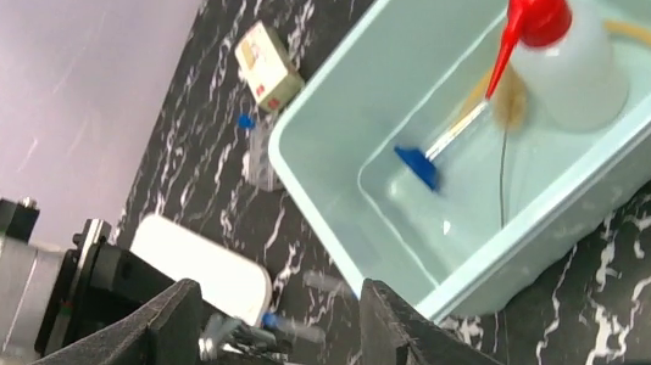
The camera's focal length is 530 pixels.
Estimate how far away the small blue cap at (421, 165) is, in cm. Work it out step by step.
Physical span ~ 5.1 cm
Edge pixels: (401, 146), (441, 185)
Apparent span = sqrt((441 - 401)**2 + (185 - 146)**2) = 56 px
Distance from the camera = focal length * physical span / apparent span = 530 * 5.1 / 56 = 48.3 cm
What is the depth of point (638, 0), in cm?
38.1
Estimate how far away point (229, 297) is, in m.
0.627
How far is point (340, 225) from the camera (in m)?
0.390
